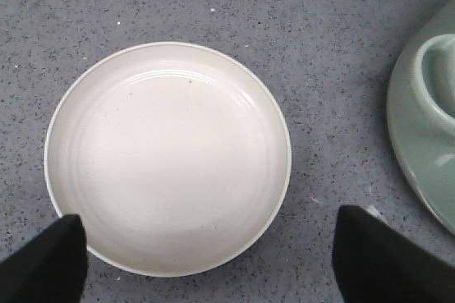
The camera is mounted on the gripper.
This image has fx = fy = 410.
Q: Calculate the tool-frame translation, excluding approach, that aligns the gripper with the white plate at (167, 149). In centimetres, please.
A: You'd move 3.3cm to the left and 6.9cm down.
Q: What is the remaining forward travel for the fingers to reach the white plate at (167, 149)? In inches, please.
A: Something like 8.7in.
